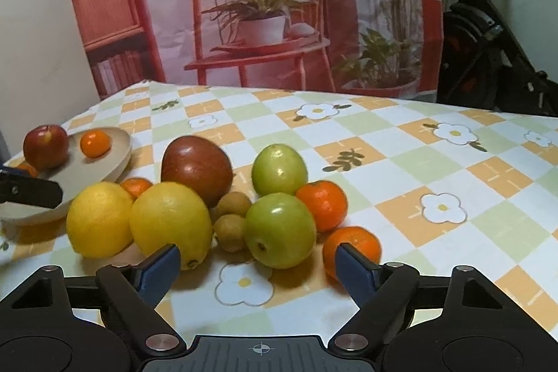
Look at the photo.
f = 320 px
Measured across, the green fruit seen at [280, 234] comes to 4 centimeters.
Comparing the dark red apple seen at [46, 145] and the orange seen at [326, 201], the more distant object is the dark red apple.
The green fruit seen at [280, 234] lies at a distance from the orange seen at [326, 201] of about 5 centimeters.
